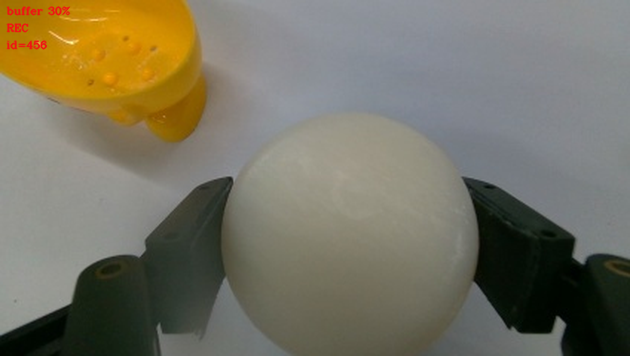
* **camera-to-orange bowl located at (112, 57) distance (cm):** 17.8
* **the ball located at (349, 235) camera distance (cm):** 6.5
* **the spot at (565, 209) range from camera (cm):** 14.5
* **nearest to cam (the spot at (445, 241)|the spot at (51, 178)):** spot at (445, 241)
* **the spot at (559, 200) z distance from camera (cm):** 14.6
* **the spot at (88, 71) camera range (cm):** 17.7
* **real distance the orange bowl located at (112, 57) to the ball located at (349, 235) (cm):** 18.2
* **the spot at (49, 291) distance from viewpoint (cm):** 16.7
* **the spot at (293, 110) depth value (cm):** 18.0
